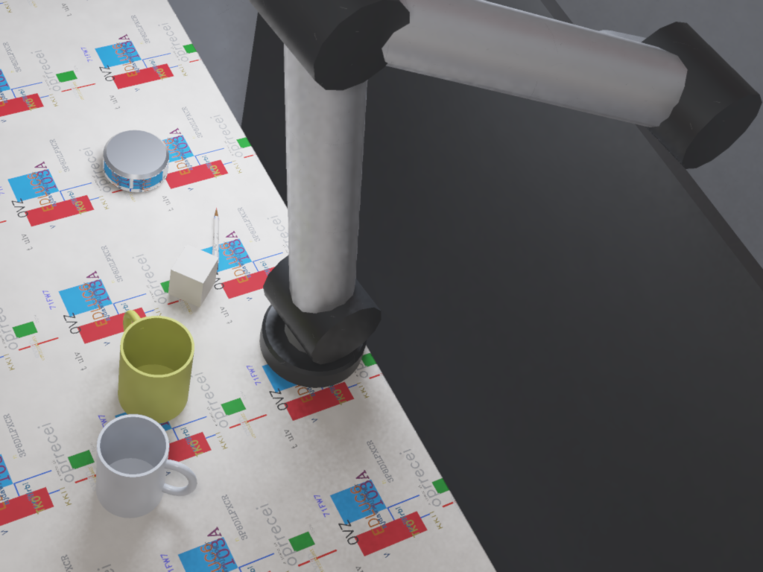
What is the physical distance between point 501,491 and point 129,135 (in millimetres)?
886

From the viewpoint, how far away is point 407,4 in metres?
1.139

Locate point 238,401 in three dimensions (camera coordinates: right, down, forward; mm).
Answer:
(-170, 137, 1593)

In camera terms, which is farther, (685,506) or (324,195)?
(685,506)

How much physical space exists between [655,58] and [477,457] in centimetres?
112.4

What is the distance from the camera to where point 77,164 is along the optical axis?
1.757m

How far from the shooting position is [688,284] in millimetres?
1610

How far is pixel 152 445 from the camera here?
1484mm

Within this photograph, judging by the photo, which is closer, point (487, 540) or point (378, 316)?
point (378, 316)

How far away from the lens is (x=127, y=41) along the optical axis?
1.903 meters

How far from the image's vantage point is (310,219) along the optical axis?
1.368 m

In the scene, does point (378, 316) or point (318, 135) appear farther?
point (378, 316)

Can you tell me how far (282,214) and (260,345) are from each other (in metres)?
0.216

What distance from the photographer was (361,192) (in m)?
2.368

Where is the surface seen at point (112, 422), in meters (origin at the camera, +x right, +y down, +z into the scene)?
(-0.290, 0.147, 1.435)

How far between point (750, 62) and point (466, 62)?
2371 millimetres

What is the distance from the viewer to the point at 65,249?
1674mm
